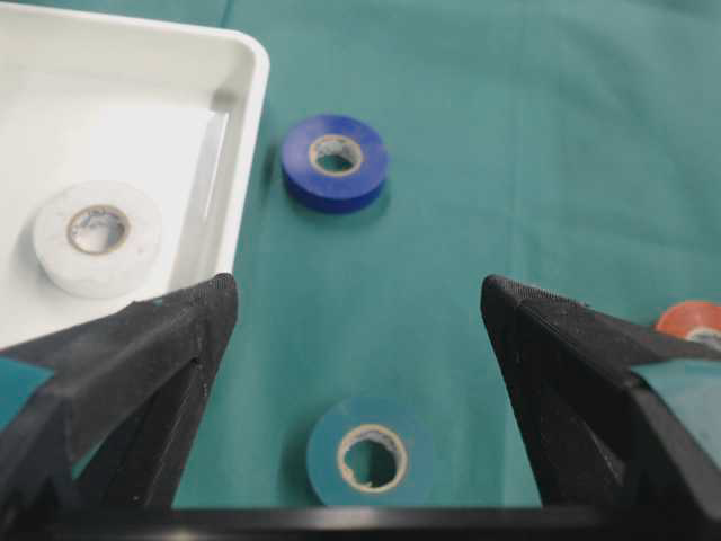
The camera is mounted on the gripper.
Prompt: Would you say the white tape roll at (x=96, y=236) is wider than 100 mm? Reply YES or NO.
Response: NO

